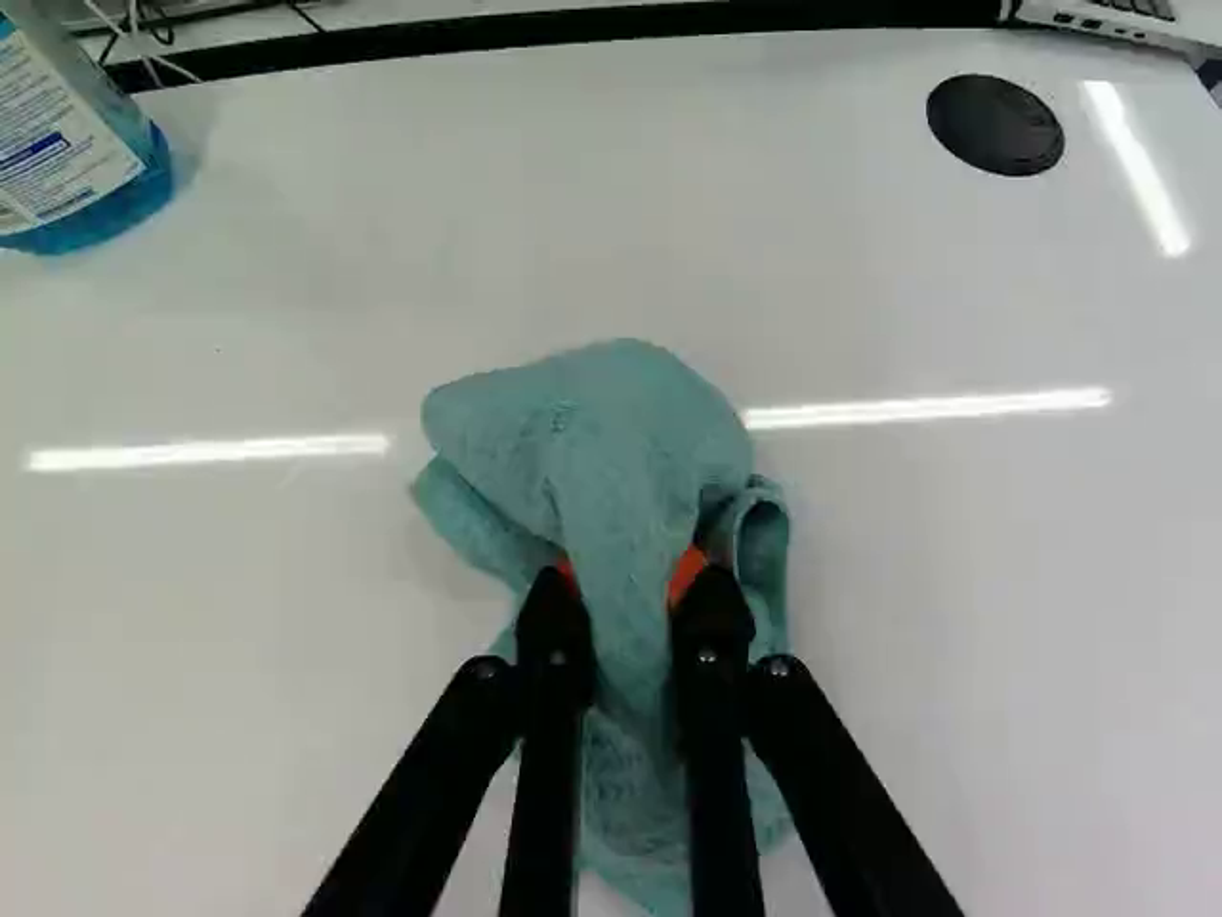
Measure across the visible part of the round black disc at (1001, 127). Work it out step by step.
Actual span ≈ 9.1 cm
Edge pixels: (928, 98), (1063, 152)
Span in pixels = √((1063 - 928)² + (152 - 98)²) = 145 px
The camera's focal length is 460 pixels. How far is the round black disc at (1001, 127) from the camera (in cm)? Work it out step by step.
Depth = focal length × actual span / span in pixels = 460 × 9.1 / 145 = 28.9 cm
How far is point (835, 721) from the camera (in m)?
0.109
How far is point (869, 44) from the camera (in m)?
0.305
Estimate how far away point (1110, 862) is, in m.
0.172
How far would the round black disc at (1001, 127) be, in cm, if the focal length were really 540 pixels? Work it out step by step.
Depth = focal length × actual span / span in pixels = 540 × 9.1 / 145 = 33.9 cm
